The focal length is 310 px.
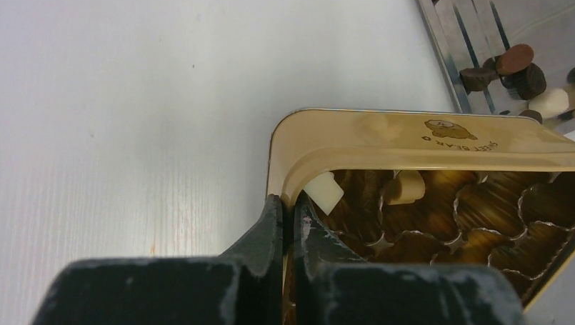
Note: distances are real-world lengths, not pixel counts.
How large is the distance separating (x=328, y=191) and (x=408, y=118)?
0.208 ft

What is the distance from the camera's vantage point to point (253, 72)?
0.269 meters

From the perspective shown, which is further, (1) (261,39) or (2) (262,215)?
(1) (261,39)

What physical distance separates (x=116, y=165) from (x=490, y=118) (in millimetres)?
266

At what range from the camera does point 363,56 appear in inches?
11.30

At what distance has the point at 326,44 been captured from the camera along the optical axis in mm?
282

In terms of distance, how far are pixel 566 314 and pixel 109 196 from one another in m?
0.444

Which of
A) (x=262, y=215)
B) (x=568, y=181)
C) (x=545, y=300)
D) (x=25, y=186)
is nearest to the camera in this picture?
(x=262, y=215)

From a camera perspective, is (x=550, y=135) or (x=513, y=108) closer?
(x=550, y=135)

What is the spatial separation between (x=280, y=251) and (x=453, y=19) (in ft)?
1.063

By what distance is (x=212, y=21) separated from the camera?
266 mm

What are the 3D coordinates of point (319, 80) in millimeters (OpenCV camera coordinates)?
(29, -74, 278)

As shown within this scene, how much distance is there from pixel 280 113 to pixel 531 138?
178mm

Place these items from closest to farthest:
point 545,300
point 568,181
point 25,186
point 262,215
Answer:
point 262,215, point 568,181, point 25,186, point 545,300

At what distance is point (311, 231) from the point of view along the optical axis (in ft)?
0.314

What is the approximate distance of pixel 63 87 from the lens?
0.244 meters

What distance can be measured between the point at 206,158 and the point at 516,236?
0.225 m

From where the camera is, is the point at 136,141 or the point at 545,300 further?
the point at 545,300

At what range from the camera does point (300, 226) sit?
0.102 metres

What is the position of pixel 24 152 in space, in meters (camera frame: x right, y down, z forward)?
(-0.199, -0.008, 0.236)

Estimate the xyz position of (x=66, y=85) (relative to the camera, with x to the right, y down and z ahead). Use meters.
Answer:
(-0.174, -0.061, 0.244)

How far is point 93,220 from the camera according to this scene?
241 millimetres

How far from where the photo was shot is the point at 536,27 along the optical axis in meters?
0.320
